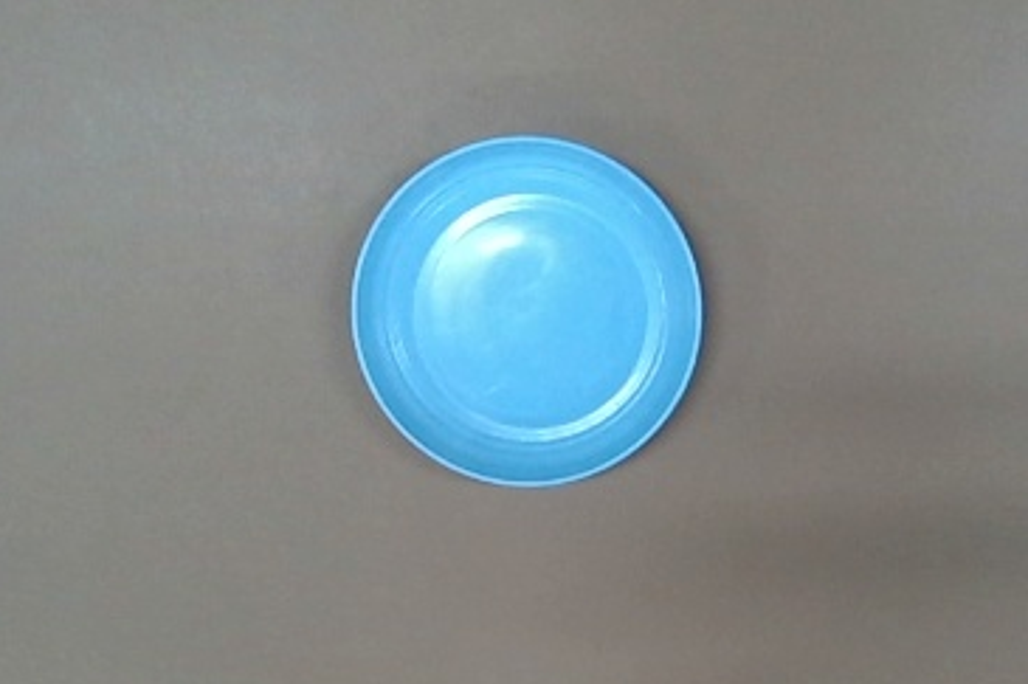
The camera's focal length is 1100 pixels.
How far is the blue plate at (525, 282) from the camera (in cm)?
62.7
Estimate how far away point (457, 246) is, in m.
0.634
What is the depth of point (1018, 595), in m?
0.684
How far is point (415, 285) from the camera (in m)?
0.636
